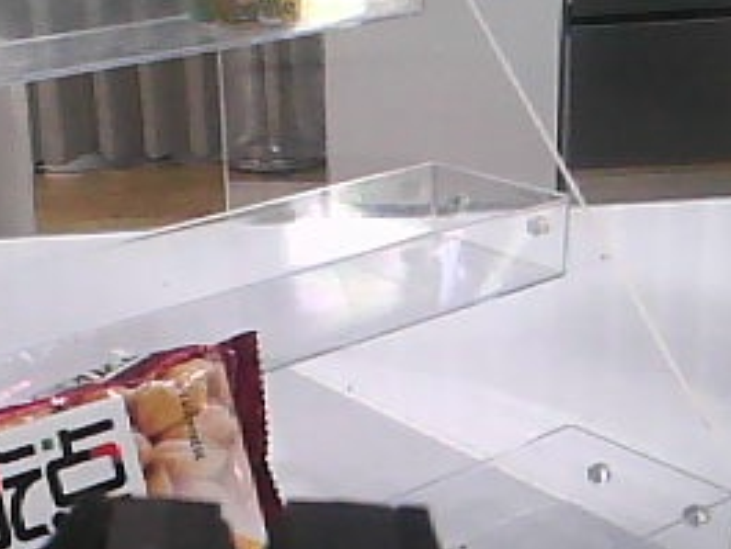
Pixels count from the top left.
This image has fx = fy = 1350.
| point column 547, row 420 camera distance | 24.8 inches |
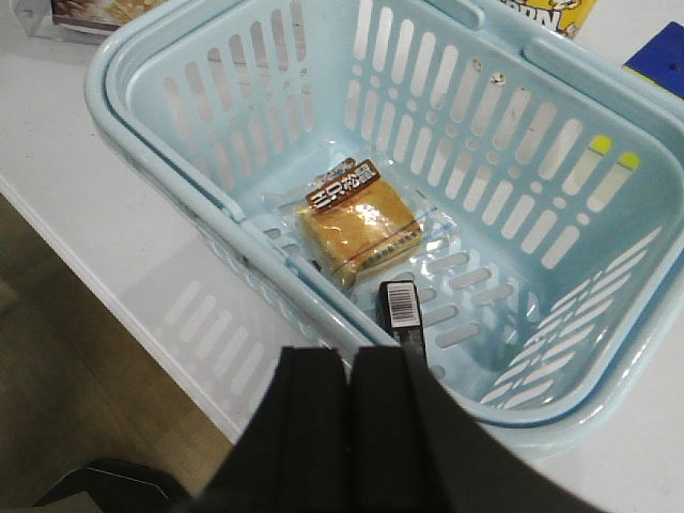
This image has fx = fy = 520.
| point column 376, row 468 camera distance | 3.0 inches |
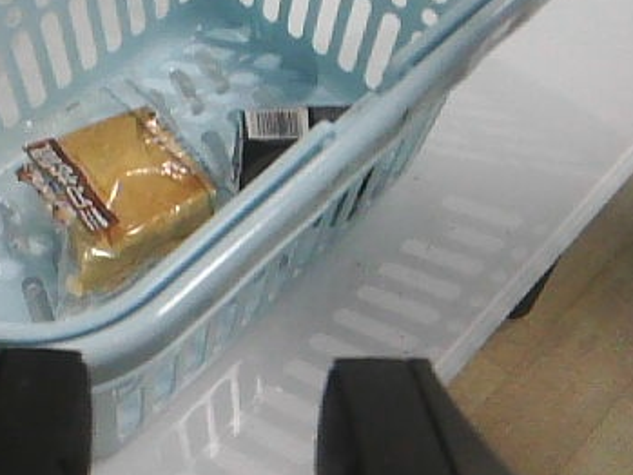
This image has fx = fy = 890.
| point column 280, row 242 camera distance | 10.9 inches |
